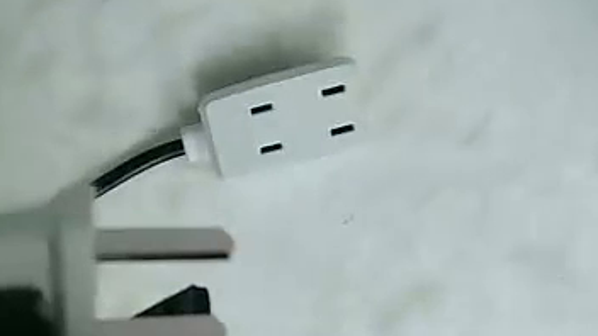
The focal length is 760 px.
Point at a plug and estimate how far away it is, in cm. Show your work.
Pixel: (289, 116)
Endpoints: (184, 139), (353, 102)
Span in the image = sqrt((353 - 184)**2 + (139 - 102)**2) = 173 px
Real span ~ 5.4 cm
Distance = focal length * real span / span in the image = 760 * 5.4 / 173 = 23.7 cm
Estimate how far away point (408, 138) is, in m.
0.253
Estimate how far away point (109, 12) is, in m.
0.234
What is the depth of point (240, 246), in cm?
25.2
